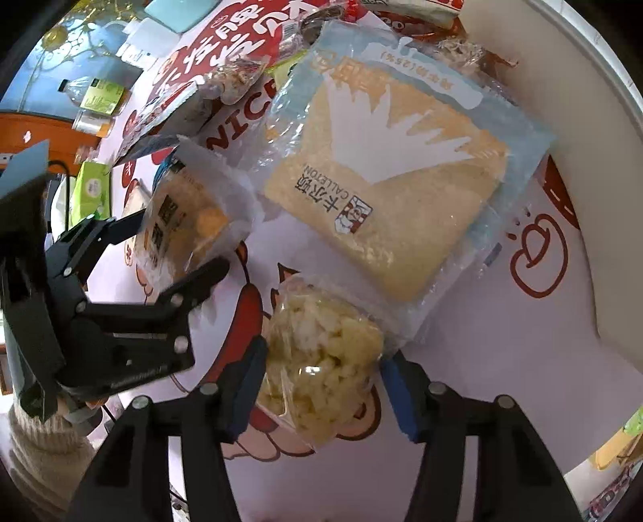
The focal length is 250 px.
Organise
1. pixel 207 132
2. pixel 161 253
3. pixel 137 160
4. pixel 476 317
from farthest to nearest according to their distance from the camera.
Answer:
pixel 137 160
pixel 207 132
pixel 161 253
pixel 476 317

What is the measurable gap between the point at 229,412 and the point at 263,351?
42mm

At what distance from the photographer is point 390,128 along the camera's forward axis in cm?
9.1

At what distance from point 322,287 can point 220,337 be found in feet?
0.350

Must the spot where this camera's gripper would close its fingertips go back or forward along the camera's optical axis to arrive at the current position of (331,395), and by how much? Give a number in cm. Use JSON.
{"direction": "back", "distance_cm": 2.4}

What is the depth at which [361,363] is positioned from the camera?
10.4cm

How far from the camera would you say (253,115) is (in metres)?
0.160

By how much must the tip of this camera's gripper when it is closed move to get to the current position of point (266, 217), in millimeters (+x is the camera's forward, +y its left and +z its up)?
(27, 38, 76)

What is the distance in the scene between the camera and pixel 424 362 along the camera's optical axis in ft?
0.399

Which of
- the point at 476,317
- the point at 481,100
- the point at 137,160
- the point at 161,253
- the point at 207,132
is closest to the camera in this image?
the point at 481,100

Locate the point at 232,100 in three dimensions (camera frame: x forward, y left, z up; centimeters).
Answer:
(14.9, 7.1, 14.0)

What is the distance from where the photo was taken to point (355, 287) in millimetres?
136

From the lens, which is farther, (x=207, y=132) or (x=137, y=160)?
(x=137, y=160)

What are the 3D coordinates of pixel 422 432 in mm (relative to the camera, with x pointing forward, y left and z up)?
(62, -32, -50)

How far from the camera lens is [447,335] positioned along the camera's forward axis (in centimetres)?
11.7

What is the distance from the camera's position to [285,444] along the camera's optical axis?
0.160 meters

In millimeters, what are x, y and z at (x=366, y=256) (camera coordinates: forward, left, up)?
(108, -19, 9)

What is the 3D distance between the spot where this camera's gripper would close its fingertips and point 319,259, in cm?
4.9

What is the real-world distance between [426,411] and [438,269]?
6.4 centimetres

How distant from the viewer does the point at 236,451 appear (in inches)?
7.22

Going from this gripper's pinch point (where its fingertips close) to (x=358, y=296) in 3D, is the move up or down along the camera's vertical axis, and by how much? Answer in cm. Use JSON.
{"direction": "up", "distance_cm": 2.5}

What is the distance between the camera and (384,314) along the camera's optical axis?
12.0cm

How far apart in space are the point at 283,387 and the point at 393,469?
0.348 ft

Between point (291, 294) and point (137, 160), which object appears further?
point (137, 160)

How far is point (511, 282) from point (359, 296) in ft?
0.284

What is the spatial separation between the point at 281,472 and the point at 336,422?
0.120 meters

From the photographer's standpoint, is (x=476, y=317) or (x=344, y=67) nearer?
(x=344, y=67)
